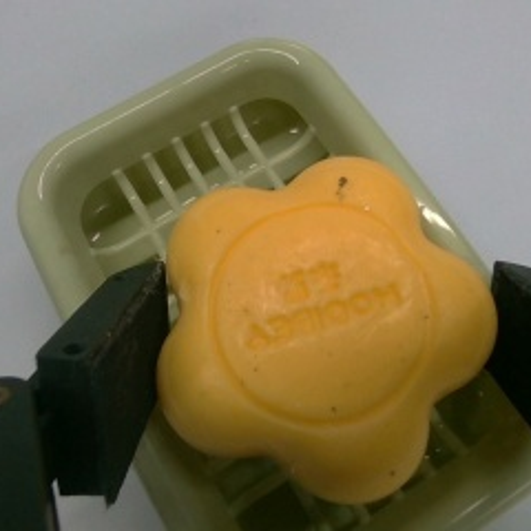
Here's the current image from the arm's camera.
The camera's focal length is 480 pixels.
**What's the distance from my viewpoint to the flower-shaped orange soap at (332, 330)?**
7.0 cm

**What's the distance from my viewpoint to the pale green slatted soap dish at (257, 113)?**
13.3 cm

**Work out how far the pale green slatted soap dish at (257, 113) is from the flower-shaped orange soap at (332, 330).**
8.3 cm

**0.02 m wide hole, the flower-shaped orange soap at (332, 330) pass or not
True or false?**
False

